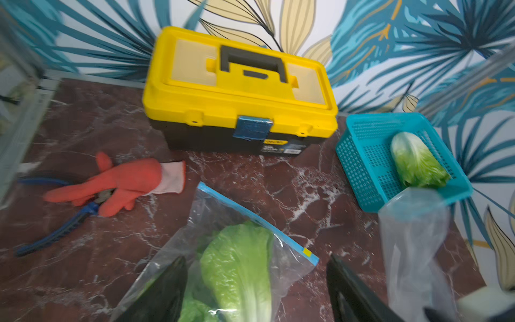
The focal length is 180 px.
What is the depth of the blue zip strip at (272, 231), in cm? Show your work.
Actual size ~ 26.6 cm
Opposite edges: (199, 183), (318, 261)
Size in the image = sqrt((318 - 199)**2 + (261 - 183)**2) = 142 px
Depth = focal length * actual size / size in the image = 180 * 26.6 / 142 = 33.7 cm
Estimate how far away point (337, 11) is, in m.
0.394
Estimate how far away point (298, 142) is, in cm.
41.8
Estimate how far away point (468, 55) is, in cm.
52.9
